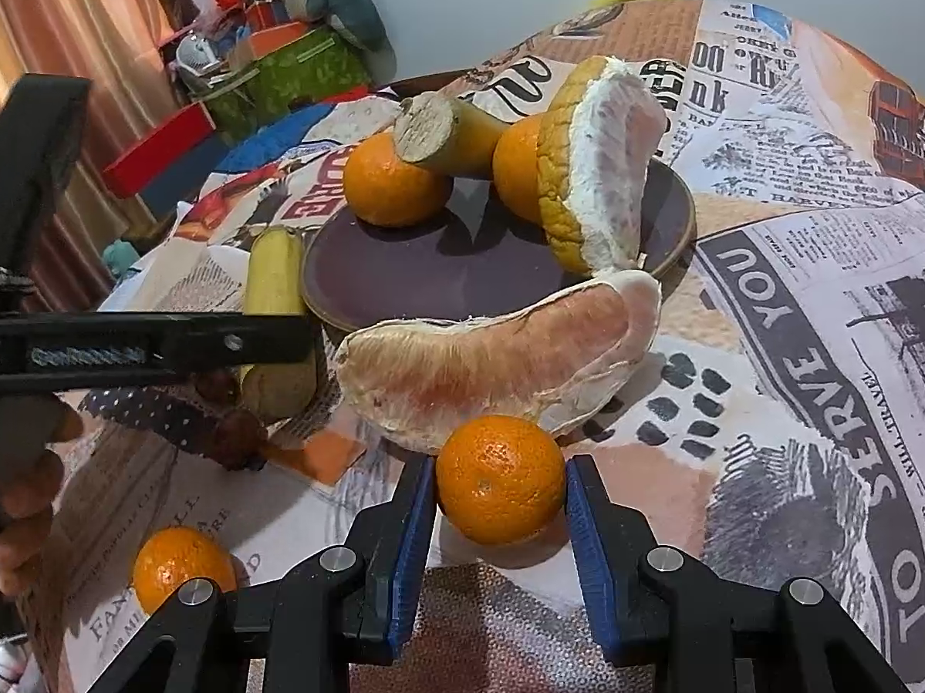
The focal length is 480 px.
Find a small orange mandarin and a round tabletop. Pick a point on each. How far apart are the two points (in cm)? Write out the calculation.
Small orange mandarin: at (502, 480), depth ≈ 11.0 cm
Round tabletop: at (896, 322), depth ≈ 14.5 cm
Offset across the image ≈ 16.8 cm
Depth offset = 14.5 - 11.0 = 3.5 cm
Straight-line distance = √(offset across the image² + depth offset²) = √(16.8² + 3.5²) = 17.2 cm
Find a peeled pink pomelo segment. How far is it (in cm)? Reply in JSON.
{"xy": [502, 361], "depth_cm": 14.4}
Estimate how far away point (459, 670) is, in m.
0.107
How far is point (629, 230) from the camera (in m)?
0.168
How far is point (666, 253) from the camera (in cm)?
17.5
